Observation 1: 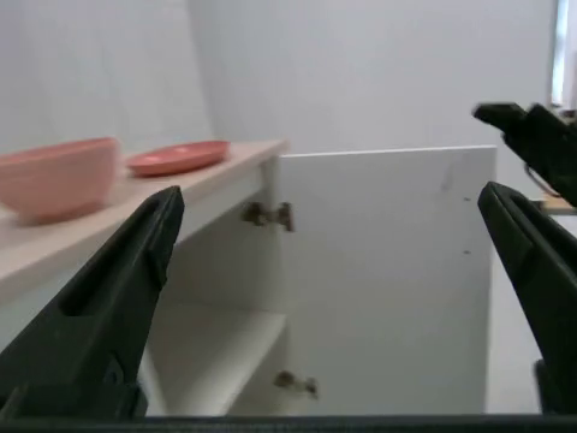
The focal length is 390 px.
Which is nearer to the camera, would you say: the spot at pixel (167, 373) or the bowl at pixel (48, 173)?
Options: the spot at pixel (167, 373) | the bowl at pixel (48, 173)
the bowl at pixel (48, 173)
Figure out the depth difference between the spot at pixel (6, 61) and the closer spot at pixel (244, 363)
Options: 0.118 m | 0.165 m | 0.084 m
0.165 m
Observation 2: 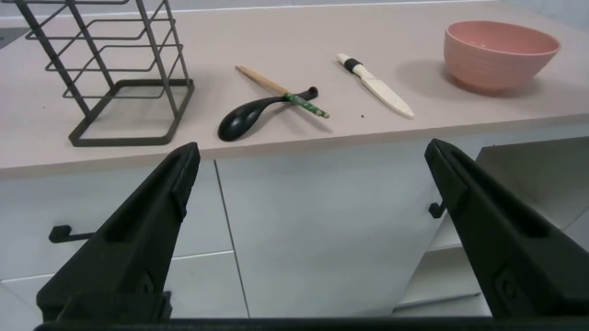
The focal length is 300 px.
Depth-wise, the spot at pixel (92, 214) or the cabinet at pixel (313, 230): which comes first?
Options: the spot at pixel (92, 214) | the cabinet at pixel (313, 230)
the spot at pixel (92, 214)
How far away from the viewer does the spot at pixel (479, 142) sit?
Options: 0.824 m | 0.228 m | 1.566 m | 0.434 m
0.434 m
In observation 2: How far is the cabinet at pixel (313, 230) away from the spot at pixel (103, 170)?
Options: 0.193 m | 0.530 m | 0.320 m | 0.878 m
0.320 m
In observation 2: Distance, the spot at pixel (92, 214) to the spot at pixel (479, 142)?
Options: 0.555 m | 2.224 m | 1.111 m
0.555 m
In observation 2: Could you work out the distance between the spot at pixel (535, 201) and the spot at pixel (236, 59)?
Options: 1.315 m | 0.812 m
0.812 m
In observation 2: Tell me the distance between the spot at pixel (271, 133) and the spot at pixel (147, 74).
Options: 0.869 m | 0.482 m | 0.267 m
0.267 m
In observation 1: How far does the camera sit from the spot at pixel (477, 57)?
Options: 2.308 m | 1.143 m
1.143 m
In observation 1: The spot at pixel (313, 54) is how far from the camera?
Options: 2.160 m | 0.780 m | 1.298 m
1.298 m
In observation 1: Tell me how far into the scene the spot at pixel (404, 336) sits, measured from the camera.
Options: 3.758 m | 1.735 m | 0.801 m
0.801 m
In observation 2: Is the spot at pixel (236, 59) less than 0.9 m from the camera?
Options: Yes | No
Yes
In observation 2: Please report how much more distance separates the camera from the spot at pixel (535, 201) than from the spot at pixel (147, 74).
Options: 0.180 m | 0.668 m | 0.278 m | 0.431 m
0.278 m
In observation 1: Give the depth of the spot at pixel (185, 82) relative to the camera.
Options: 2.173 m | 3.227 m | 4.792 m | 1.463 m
1.463 m
